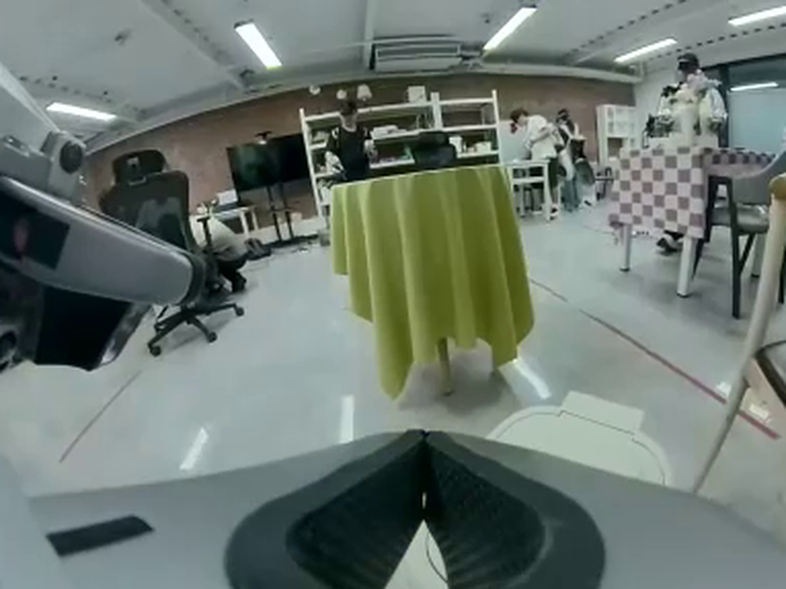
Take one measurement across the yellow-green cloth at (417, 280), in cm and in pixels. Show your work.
True size ≈ 57.7 cm
Opposite edges: (347, 295), (524, 258)
Size in pixels = √((524 − 347)² + (295 − 258)²) = 181 px
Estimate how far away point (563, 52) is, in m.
4.535
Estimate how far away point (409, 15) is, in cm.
321.1
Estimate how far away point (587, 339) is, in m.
1.196
